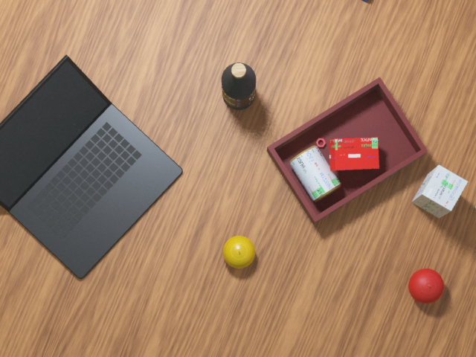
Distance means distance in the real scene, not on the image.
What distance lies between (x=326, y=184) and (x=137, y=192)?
16.94 inches

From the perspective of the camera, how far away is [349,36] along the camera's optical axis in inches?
129.81

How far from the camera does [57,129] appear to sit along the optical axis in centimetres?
320.1

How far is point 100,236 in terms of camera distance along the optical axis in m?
3.237

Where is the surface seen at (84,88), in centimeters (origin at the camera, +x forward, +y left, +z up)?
(318.6, 34.3, 20.0)

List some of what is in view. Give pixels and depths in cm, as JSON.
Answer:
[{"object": "laptop", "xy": [77, 168], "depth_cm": 325.2}, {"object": "bottle", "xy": [239, 85], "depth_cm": 305.6}]

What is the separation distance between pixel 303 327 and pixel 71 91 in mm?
744

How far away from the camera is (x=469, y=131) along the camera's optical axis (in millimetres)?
3273

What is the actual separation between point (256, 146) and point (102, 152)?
0.354 meters

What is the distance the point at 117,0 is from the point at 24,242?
1.962 feet

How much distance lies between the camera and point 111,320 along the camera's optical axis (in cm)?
322.8

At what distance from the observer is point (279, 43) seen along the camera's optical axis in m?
3.296

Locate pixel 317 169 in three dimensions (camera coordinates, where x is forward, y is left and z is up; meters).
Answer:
(3.187, -0.179, 0.019)

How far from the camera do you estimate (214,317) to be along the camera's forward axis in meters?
3.228

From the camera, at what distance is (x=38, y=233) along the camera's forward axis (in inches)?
127.47
